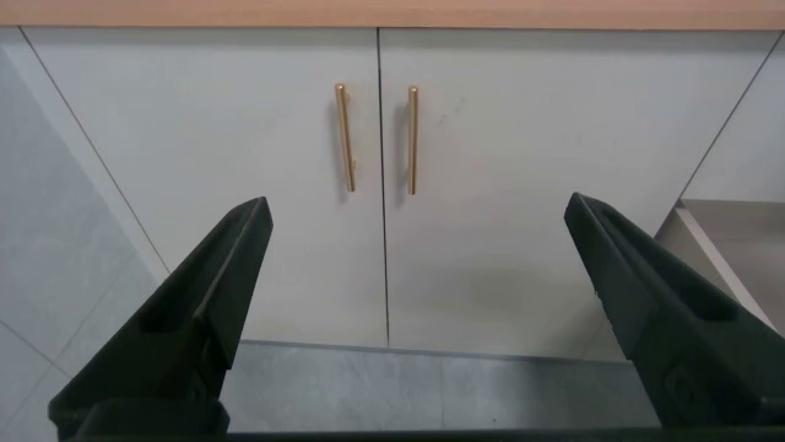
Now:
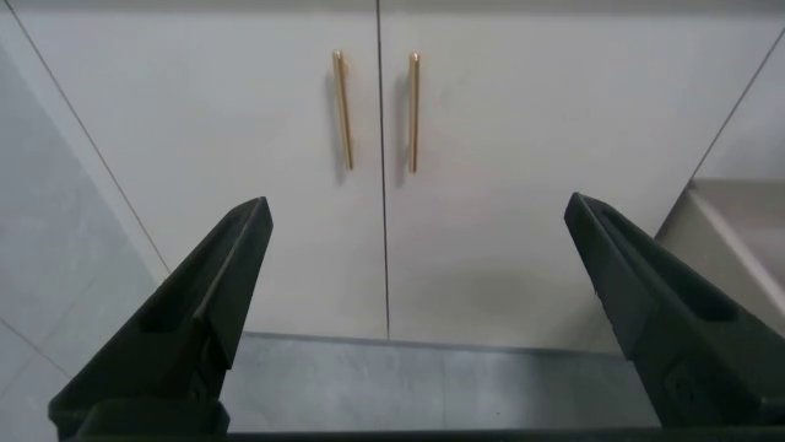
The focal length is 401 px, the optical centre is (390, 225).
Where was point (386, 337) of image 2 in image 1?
[387, 344]
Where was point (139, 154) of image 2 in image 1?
[148, 174]
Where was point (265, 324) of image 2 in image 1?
[267, 329]
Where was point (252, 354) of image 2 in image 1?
[255, 361]
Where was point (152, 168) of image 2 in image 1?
[161, 187]
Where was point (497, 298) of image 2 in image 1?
[494, 309]
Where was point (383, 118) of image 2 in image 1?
[383, 143]
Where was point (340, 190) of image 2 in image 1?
[342, 209]
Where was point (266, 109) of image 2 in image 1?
[271, 134]
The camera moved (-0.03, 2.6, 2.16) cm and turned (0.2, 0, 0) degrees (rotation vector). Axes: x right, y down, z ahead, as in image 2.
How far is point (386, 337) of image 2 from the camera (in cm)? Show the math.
Same point in image 1: (387, 344)
Lens distortion: small
Without the rotation = (387, 344) rotated by (-0.2, 0, 0) degrees = (387, 346)
Parallax in y = 346 - 337 = 9 px, too small to triangulate
Depth by eye ≈ 81.2 cm
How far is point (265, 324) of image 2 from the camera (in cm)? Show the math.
Same point in image 1: (267, 329)
Lens distortion: small
Without the rotation = (267, 329) rotated by (-0.2, 0, 0) degrees = (267, 330)
Parallax in y = 330 - 324 = 6 px, too small to triangulate
Depth by eye ≈ 80.5 cm
